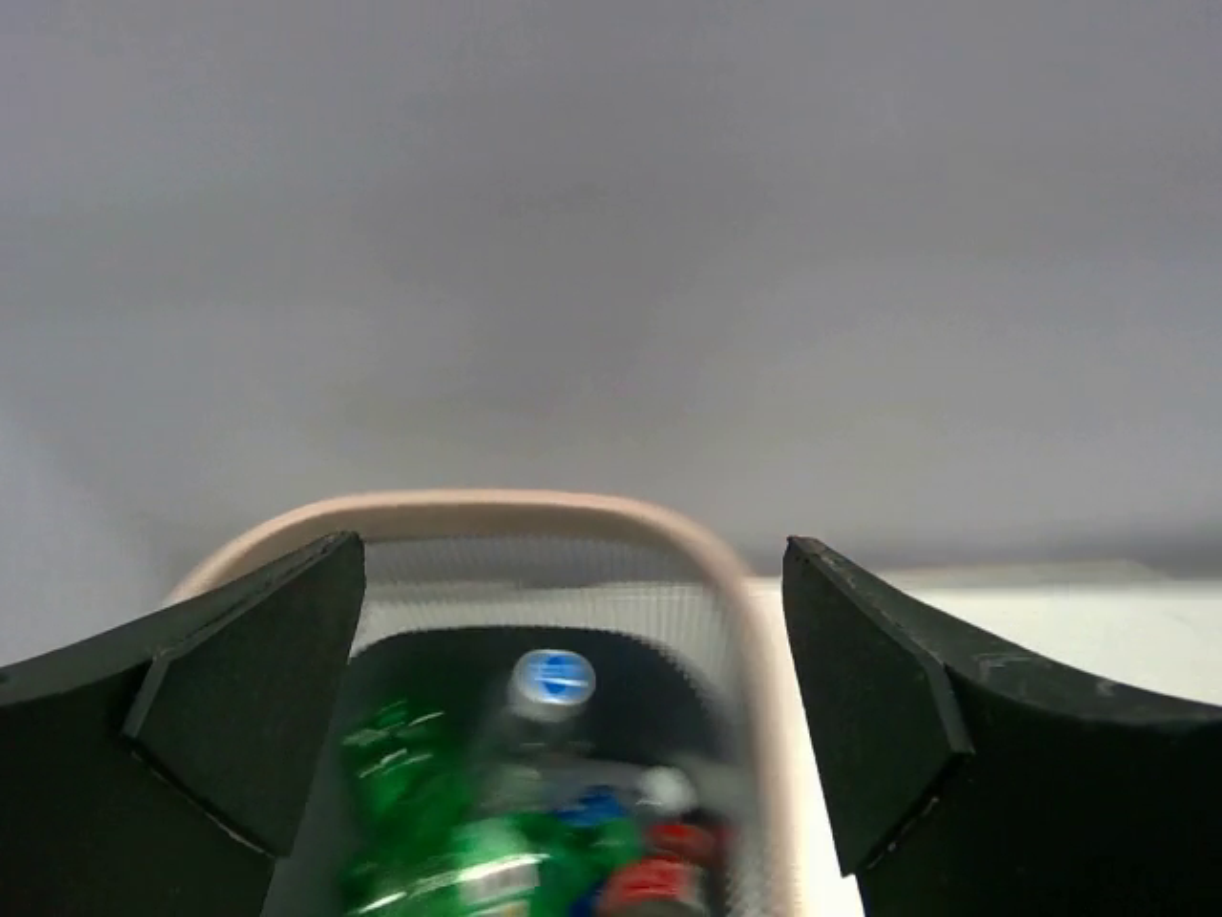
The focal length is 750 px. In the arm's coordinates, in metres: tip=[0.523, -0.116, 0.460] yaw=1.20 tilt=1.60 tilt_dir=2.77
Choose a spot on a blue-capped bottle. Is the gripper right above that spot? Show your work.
Blue-capped bottle: pixel (552, 679)
Spot straight below the gripper: (613, 875)
Gap right in the image ≈ -0.030 m
Gap up in the image ≈ 0.091 m
Image right, in the arm's axes = (cos(yaw), sin(yaw)) = (cos(1.20), sin(1.20)) = (0.362, 0.932)
Image up, in the arm's axes = (-sin(yaw), cos(yaw)) = (-0.932, 0.362)
Move = gap right × image right + gap up × image up = -0.030 × (0.362, 0.932) + 0.091 × (-0.932, 0.362) = (-0.096, 0.005) m
Goal = tip + move = (0.523, -0.116) + (-0.096, 0.005) = (0.427, -0.111) m
Length of the move = √((-0.096)² + 0.005²) = 0.096 m
Lined up (within 0.02 m)? 0.096 ≥ 0.02, so no
